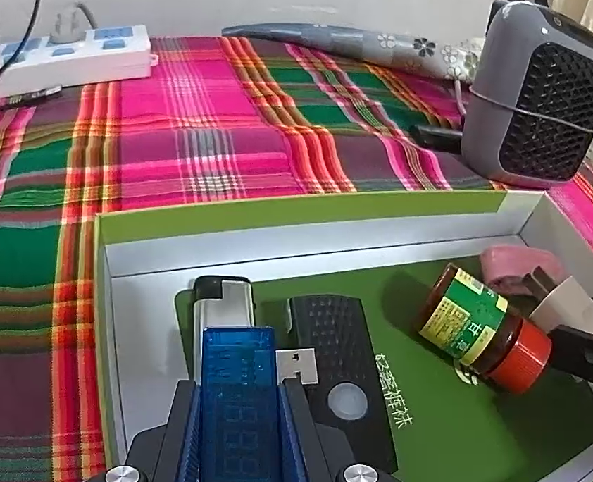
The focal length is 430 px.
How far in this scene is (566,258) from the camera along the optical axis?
21.5 centimetres

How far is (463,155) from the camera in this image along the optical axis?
289 millimetres

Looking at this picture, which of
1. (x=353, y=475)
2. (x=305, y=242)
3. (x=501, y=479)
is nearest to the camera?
(x=353, y=475)

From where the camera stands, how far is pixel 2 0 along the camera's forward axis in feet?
1.224

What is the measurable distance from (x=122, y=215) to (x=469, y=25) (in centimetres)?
71.2

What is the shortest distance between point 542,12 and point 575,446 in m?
0.241

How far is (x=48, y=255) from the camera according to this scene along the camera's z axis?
0.167m

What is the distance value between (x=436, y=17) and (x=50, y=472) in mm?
733

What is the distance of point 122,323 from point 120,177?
95 millimetres

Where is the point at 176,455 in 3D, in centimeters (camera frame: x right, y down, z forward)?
(-2.4, 4.4, 7.9)

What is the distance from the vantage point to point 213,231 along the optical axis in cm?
16.7

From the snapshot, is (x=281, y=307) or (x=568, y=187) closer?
(x=281, y=307)

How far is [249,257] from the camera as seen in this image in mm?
183

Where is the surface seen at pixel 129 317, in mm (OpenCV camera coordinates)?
(-63, 29, 154)

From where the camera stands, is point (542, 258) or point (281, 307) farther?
point (542, 258)

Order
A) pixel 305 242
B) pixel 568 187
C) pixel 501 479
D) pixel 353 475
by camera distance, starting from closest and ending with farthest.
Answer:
pixel 353 475 → pixel 501 479 → pixel 305 242 → pixel 568 187

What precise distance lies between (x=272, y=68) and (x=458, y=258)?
242mm

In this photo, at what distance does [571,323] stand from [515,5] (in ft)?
0.636

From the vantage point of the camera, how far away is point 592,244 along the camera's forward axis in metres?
0.273

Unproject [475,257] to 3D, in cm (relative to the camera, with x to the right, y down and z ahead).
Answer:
(9.7, 0.7, 22.1)

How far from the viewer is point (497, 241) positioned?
23.8cm

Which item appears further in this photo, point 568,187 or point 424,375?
point 568,187

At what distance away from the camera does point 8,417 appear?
0.377ft
